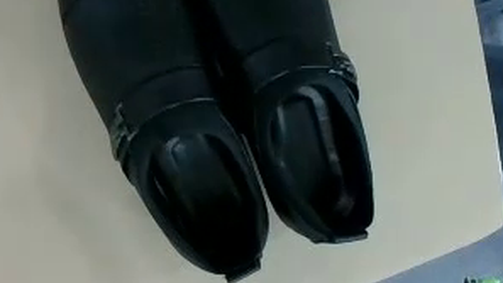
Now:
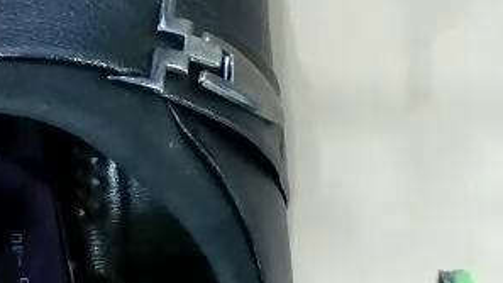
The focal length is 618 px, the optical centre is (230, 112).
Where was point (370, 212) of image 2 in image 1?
[392, 117]
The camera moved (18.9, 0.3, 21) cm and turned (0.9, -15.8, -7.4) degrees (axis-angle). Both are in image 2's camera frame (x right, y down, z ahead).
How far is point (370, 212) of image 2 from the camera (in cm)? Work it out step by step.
Same point in image 1: (392, 117)
Lens distortion: small
With the camera's turn undone = (392, 117) rotated by (-0.9, 15.8, 7.4) degrees = (590, 163)
Disparity in x = 590 - 370 = 220 px
Pixels from centre = 590 - 230 = 360 px
Depth = (focal length * move right - pixels from centre * move ahead) / disparity = (618 * 18.9 - 360 * 21) / 220 = (11680.2 - 7560) / 220 = 4120.2 / 220 = 18.7 cm
